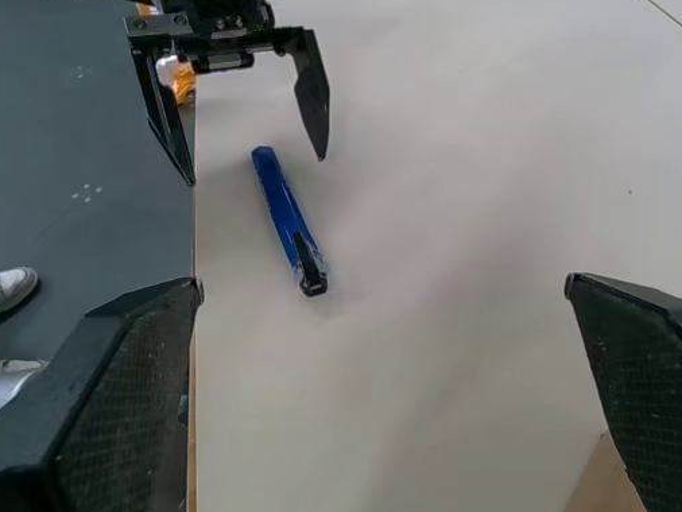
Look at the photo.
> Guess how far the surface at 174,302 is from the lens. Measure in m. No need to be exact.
Approx. 0.09 metres
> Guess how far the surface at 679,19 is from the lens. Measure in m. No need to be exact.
Approx. 0.40 metres
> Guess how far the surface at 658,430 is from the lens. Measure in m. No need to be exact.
Approx. 0.07 metres
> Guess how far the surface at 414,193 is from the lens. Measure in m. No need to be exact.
Approx. 0.30 metres
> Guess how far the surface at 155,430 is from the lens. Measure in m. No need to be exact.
Approx. 0.08 metres
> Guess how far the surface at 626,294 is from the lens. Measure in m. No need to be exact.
Approx. 0.08 metres
